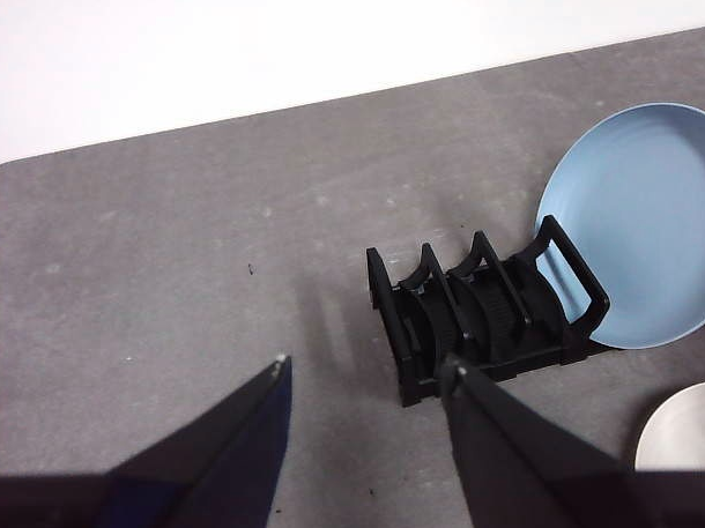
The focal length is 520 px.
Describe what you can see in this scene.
A black slotted rack stands on a grey surface, with a round light blue plate behind it on the right. Part of a pale round object shows at the lower right edge. Two dark gripper fingers reach in from the bottom, and the area beyond the surface is bright white.
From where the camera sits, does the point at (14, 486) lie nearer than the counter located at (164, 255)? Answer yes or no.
Yes.
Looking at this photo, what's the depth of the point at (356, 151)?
I'd estimate 692 millimetres.
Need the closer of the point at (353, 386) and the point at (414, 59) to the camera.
The point at (353, 386), it seems.
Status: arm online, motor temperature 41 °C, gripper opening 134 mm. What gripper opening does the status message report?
134 mm
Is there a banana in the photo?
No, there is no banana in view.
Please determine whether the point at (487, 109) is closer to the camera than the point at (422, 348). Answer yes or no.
No.
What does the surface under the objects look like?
It is a flat, dull grey surface with a few small specks and marks.
